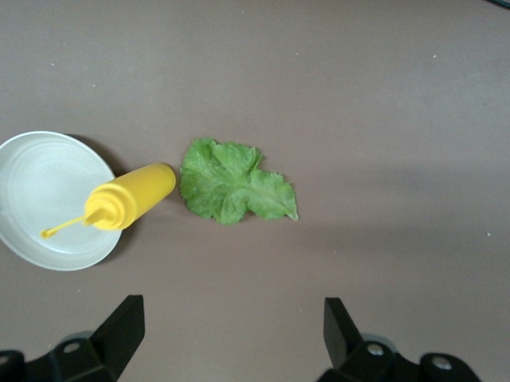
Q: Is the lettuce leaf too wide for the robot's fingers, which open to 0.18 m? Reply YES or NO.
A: NO
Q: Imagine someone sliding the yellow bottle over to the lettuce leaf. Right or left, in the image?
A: right
